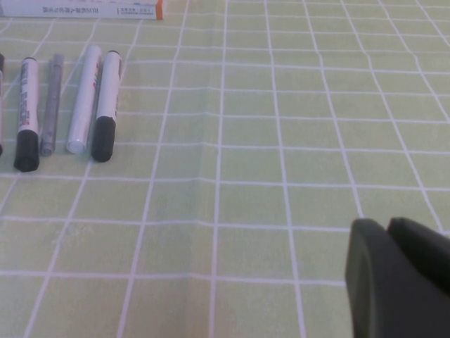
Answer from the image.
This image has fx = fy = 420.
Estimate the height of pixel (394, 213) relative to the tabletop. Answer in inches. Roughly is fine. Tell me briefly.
Its height is 0 in.
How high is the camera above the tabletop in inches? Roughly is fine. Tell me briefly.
It's 8 in up.
